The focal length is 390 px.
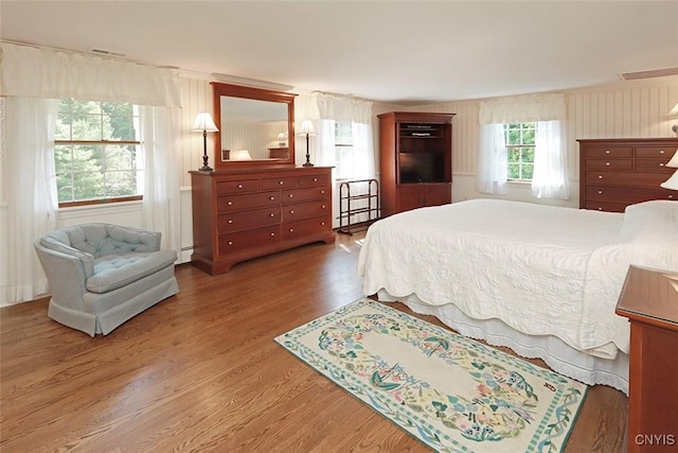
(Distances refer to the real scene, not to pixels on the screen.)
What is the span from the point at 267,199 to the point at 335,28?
7.40 ft

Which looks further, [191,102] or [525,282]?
[191,102]

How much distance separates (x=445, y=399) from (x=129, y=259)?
2.68 m

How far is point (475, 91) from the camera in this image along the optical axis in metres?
5.75

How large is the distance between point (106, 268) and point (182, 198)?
1.66 metres

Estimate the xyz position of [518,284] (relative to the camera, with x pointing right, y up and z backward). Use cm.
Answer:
(110, -36, -235)

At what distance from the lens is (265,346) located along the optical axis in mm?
2566

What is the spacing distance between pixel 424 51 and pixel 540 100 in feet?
10.4

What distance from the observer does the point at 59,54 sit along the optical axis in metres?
3.44

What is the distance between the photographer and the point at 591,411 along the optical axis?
1864 millimetres

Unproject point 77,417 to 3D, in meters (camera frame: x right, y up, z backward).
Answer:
(-1.28, -0.93, -1.89)

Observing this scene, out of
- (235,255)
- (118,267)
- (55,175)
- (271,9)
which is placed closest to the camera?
(271,9)

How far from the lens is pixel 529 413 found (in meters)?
1.85

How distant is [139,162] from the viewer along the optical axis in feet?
13.6

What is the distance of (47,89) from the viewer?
11.1ft

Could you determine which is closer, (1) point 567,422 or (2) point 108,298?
(1) point 567,422

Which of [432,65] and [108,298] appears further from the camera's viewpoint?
[432,65]

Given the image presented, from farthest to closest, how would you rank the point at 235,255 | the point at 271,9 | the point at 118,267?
the point at 235,255 → the point at 118,267 → the point at 271,9

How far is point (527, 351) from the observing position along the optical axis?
7.79 feet

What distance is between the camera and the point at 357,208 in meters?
6.75

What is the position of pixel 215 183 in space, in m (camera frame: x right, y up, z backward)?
(-1.32, 0.46, -4.13)

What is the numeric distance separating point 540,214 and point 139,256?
11.5 feet

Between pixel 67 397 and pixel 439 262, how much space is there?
2.38m
